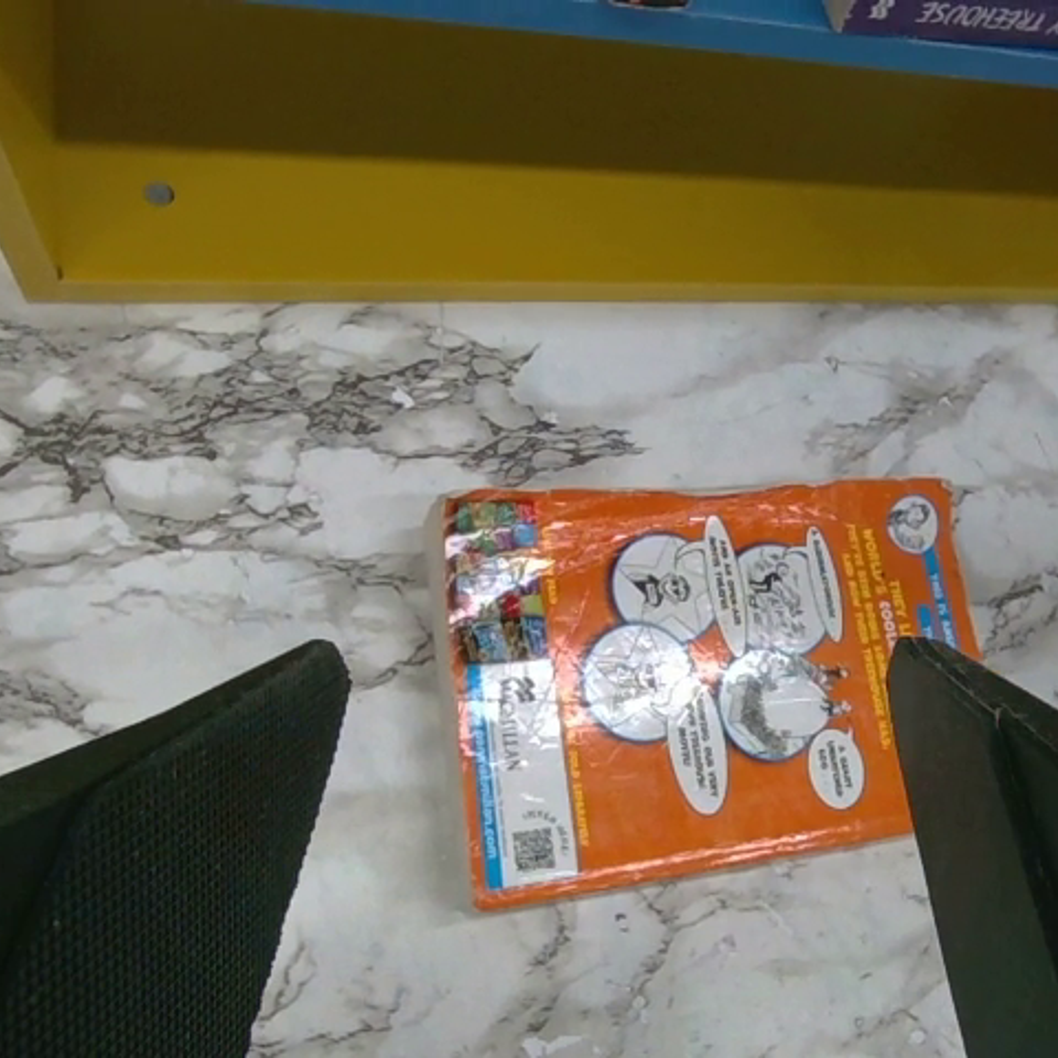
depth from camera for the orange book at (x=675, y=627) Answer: ~32.4 cm
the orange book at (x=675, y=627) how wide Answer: ~12.5 cm
